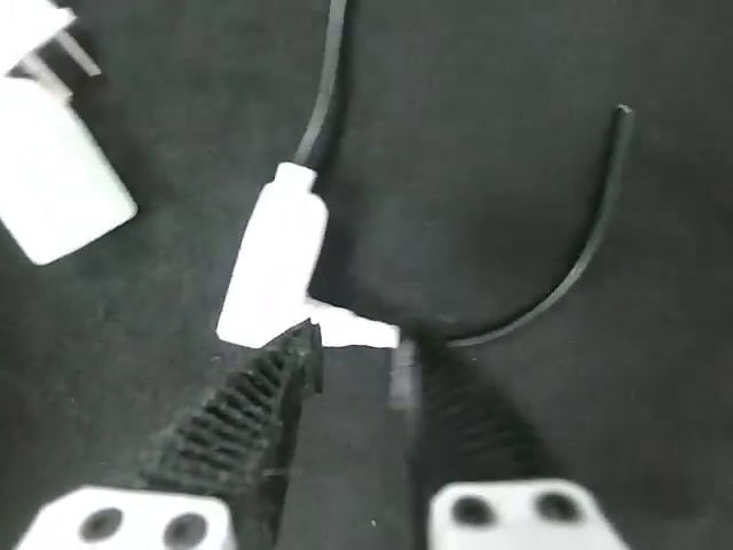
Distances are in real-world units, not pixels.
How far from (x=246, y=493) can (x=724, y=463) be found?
0.689ft

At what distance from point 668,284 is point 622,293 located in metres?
0.02

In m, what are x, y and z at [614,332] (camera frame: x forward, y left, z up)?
(0.191, -0.093, -0.024)

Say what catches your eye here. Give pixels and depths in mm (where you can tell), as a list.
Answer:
- pronged white block (52, 189): 153 mm
- white corded plug (275, 269): 153 mm
- curved cord (576, 268)

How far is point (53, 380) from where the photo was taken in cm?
19.0

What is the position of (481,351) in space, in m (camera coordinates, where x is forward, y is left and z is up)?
(0.192, -0.045, -0.031)

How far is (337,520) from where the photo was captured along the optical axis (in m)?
0.21

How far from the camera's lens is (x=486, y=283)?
0.609 feet

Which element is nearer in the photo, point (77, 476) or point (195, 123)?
point (195, 123)

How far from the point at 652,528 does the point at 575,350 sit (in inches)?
3.50

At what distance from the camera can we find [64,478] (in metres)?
0.20

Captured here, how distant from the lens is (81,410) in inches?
7.59

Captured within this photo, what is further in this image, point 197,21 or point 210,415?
point 197,21

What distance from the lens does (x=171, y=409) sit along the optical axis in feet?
0.64

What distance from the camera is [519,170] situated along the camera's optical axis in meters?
0.18

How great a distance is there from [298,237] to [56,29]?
0.308ft

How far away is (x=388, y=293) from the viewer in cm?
18.6

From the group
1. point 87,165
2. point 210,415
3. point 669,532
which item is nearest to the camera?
point 210,415
